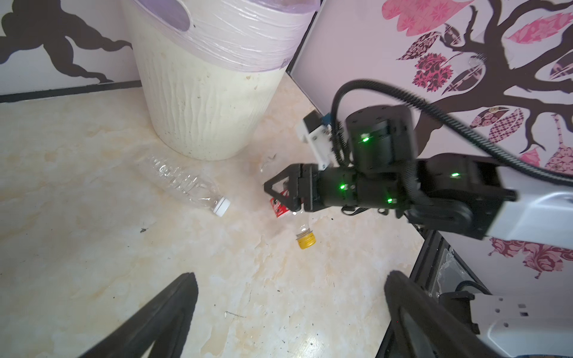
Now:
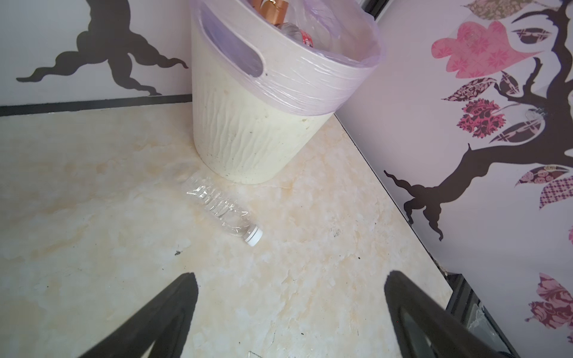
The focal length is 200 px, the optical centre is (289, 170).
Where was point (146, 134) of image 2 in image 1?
[99, 120]
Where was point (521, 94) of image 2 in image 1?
[463, 43]
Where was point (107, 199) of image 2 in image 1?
[60, 186]
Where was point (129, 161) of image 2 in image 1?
[82, 147]
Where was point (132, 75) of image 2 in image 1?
[75, 61]
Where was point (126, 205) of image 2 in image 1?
[82, 189]
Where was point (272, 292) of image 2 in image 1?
[246, 257]
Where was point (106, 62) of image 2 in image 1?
[41, 47]
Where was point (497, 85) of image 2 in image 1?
[442, 38]
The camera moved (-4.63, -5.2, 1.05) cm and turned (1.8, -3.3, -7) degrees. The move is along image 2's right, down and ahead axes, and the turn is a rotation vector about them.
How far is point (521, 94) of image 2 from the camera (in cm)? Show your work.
Match in image 1: (463, 43)
Lens distortion: small, but non-square pixels can throw off triangulation
Depth ≈ 42.2 cm
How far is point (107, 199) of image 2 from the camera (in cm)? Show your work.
Match in image 1: (60, 186)
Lens distortion: small
With the camera's turn undone = (60, 186) rotated by (-1.8, 3.3, 7) degrees = (84, 165)
Parallax in y = 165 − 199 = -34 px
Pixels from centre = 165 − 170 = -5 px
Depth = (focal length × move down − pixels from centre × move ahead) / parallax = (200 × (-5.2) − (-5) × 1.05) / (-34) = (-1040 − (-5.25)) / (-34) = -1034.75 / (-34) = 30.4 cm
